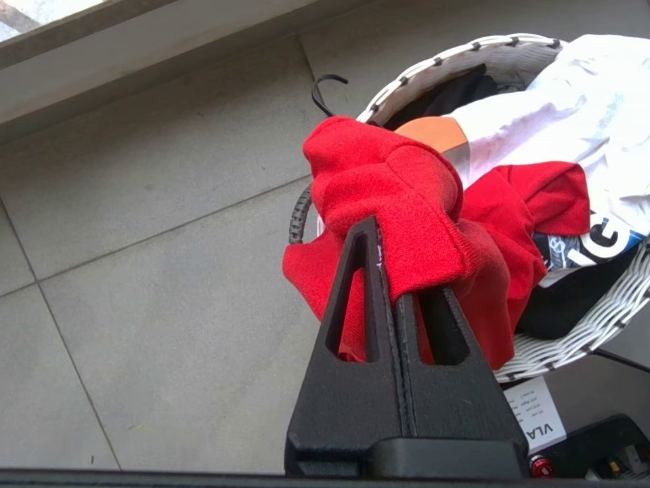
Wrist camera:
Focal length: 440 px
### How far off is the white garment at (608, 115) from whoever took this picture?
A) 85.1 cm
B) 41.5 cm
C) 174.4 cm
B)

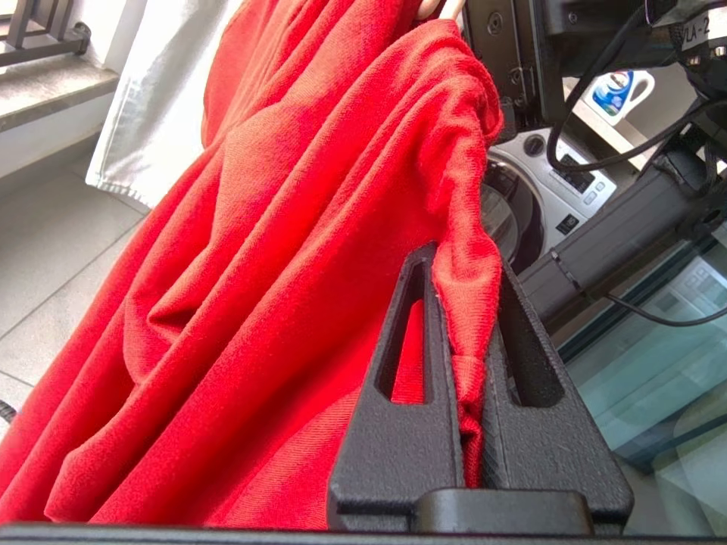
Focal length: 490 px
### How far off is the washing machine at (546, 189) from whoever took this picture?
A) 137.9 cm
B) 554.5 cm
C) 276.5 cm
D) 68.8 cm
A)

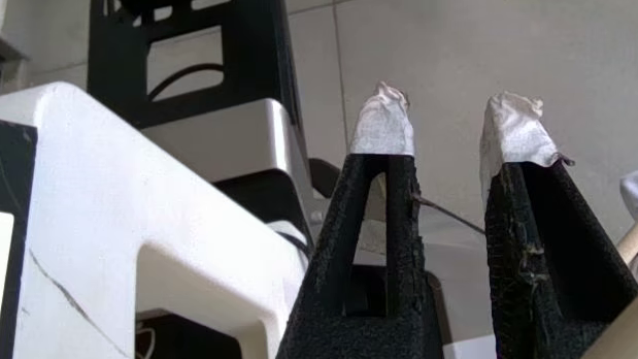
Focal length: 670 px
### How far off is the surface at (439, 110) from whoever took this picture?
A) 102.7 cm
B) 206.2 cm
A)

